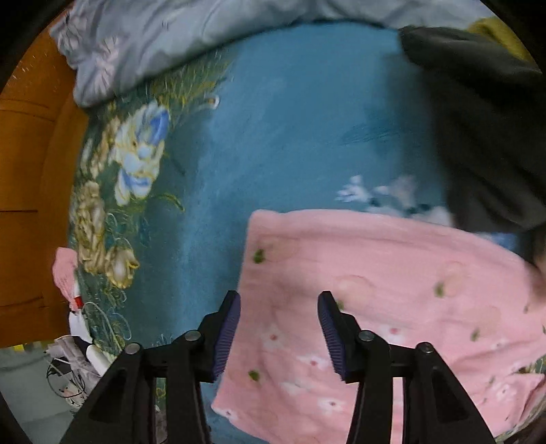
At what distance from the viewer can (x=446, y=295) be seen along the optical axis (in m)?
0.149

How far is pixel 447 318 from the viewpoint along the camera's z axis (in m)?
0.147

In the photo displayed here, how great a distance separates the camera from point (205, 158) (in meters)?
0.232

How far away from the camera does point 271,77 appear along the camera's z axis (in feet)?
0.660

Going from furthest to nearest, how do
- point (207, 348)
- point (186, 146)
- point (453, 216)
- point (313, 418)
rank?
point (186, 146)
point (313, 418)
point (453, 216)
point (207, 348)

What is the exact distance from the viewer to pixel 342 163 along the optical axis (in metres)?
0.187

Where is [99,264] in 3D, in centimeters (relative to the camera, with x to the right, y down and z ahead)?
(-37.7, 5.5, 32.8)

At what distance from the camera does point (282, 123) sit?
20.2cm

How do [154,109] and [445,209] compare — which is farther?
[154,109]

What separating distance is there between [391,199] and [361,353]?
0.154 meters

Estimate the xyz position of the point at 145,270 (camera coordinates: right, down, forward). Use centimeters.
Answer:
(-19.9, 4.9, 27.4)

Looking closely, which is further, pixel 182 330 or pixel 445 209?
pixel 182 330

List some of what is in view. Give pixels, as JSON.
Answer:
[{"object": "dark garment", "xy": [485, 130]}]

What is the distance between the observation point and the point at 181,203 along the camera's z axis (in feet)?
0.806

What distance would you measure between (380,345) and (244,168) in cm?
20.5

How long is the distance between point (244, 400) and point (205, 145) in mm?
321

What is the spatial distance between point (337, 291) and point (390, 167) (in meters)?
0.128

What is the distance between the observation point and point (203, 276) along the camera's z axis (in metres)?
0.238
